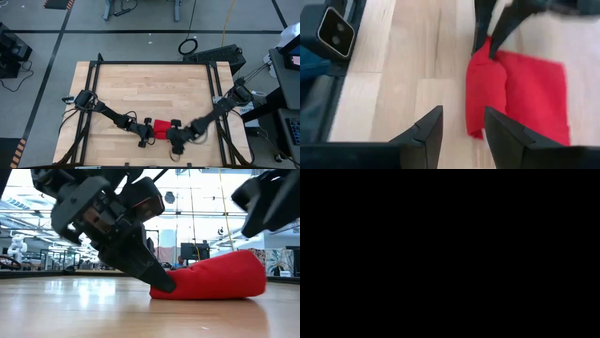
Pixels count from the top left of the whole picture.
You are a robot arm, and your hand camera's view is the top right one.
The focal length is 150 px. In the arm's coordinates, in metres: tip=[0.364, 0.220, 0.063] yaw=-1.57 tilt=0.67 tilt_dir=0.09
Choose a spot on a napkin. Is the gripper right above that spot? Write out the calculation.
Napkin: at (525, 89)
Spot straight below the gripper: (463, 120)
Offset right in the picture ≈ 0.080 m
Offset up in the picture ≈ 0.038 m
Picture right, in the arm's axes = (cos(yaw), sin(yaw)) = (cos(-1.57), sin(-1.57)) = (0.001, -1.000)
Picture up, in the arm's axes = (-sin(yaw), cos(yaw)) = (1.000, 0.001)
Move = offset right × picture right + offset up × picture up = 0.080 × (0.001, -1.000) + 0.038 × (1.000, 0.001) = (0.038, -0.080) m
Goal = tip + move = (0.364, 0.220) + (0.038, -0.080) = (0.402, 0.140) m
Length of the move = √(0.038² + (-0.080)²) = 0.089 m
Lined up (within 0.02 m)? 0.089 ≥ 0.02, so no
